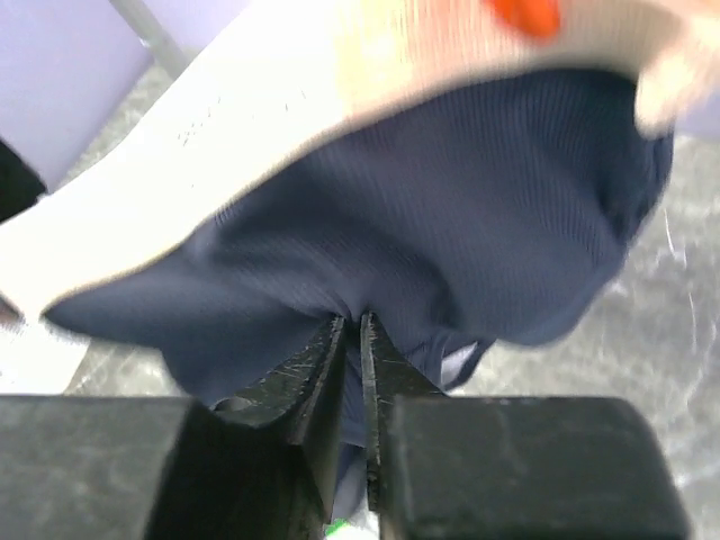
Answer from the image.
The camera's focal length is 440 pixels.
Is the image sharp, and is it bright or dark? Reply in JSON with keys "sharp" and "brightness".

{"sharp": false, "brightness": "bright"}

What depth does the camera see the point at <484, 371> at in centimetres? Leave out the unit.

43.3

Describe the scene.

A dark gripper at the bottom of the view is up against a bunched piece of dark navy ribbed fabric. A pale, blurry shape stretches across the top, with a bright orange-red spot on it. Behind is a mottled grey surface with pale lavender areas near the top.

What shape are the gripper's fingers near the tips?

They taper to narrow tips that point toward each other.

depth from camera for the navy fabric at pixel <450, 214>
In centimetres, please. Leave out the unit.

13.7

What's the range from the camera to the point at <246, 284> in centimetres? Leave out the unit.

13.6

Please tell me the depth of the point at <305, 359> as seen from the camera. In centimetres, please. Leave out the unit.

10.2

